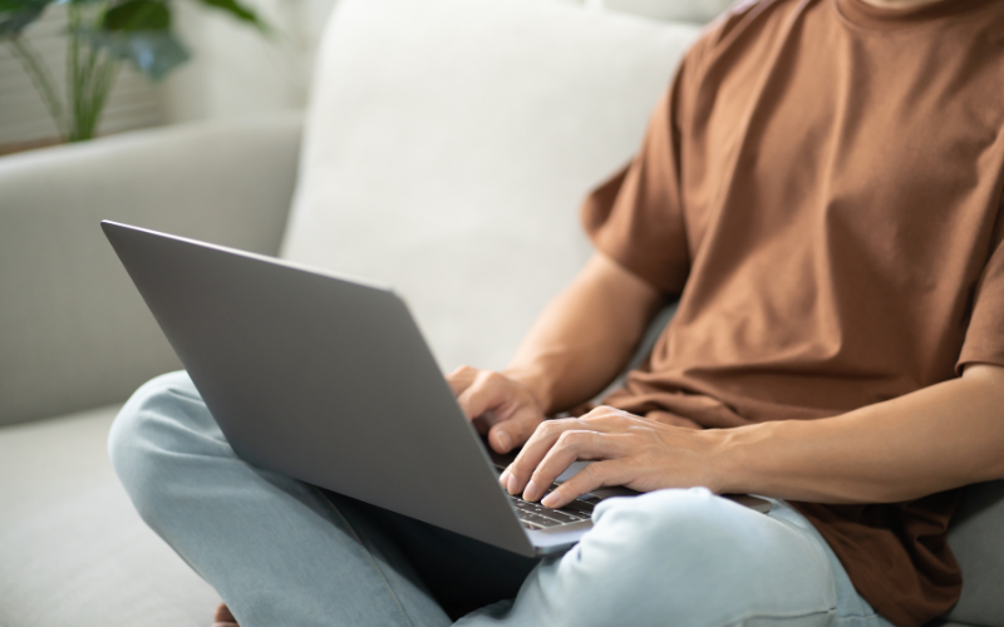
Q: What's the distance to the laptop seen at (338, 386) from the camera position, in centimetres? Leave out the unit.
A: 78.3
